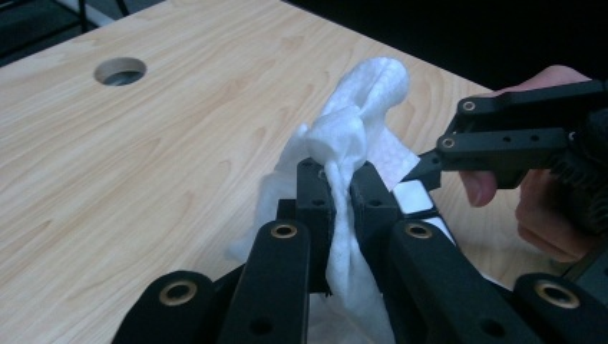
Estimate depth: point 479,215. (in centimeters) Roughly 25.7 cm from the viewpoint.
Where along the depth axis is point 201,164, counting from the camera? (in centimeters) Around 25.9 cm.
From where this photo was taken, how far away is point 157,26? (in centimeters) Maybe 37.6 cm.
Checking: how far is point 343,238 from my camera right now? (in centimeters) That's 8.4 cm.
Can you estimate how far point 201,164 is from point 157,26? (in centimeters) I'd say 22.7 cm.
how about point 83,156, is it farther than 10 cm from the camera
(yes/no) yes
